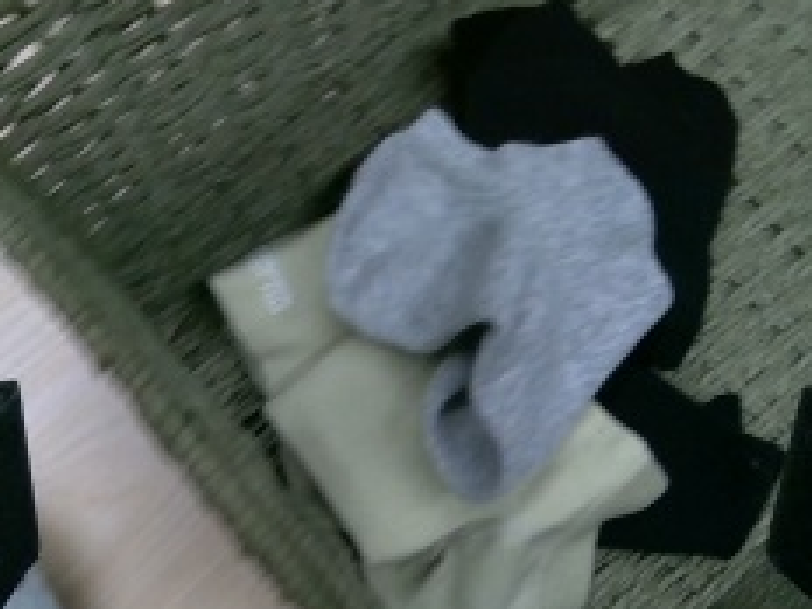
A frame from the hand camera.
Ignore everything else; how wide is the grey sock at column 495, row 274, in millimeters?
About 77mm
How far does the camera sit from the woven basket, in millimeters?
About 202mm
